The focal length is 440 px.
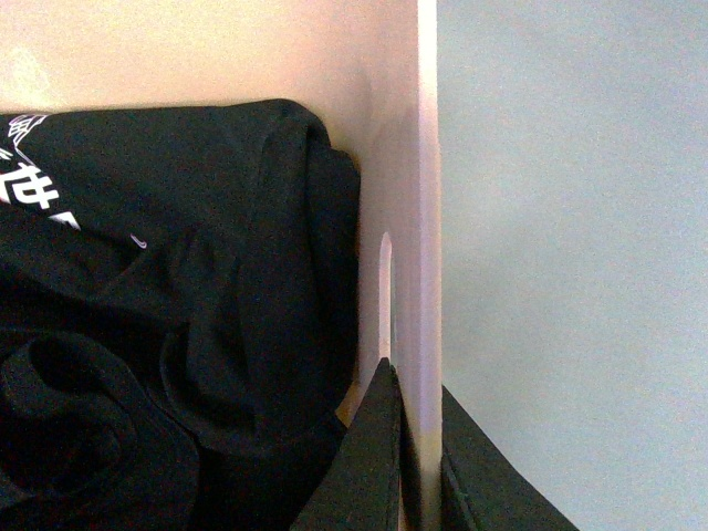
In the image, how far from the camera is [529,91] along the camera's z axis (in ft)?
1.20

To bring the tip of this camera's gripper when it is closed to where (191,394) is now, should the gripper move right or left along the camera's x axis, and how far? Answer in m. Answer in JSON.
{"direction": "left", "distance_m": 0.083}

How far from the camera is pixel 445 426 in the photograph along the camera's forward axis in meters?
0.07

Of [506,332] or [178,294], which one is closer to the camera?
[178,294]

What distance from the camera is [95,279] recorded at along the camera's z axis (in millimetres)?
231

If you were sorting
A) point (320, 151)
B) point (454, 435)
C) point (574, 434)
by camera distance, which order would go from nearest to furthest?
point (454, 435) < point (320, 151) < point (574, 434)

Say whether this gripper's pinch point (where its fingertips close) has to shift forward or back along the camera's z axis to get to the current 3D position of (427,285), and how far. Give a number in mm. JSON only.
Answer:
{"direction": "back", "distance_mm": 31}

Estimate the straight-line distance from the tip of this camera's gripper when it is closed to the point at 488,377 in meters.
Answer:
0.28

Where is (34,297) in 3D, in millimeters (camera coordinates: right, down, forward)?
(-171, 14, 233)

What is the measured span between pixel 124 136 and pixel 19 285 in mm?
99

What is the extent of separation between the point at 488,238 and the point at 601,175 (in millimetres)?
110

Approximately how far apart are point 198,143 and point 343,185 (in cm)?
7.8

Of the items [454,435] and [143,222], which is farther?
[143,222]

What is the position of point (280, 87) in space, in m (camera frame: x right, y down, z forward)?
(-0.034, -0.085, 0.203)

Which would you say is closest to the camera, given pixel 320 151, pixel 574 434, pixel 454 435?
pixel 454 435

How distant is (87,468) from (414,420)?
0.21m

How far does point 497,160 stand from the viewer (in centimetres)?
36.2

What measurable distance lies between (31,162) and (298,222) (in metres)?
0.16

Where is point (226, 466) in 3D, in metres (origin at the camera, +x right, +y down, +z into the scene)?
(-0.064, 0.097, 0.218)

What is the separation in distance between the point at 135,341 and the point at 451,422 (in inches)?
8.18

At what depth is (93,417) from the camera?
0.712ft

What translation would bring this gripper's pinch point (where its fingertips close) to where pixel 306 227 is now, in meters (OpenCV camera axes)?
(-0.028, -0.041, 0.088)

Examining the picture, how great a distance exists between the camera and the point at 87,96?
8.48 inches

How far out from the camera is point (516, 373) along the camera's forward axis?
35.1 cm

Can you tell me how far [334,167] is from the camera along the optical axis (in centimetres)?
19.4

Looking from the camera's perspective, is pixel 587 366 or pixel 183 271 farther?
pixel 587 366

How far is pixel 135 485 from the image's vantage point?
0.22m
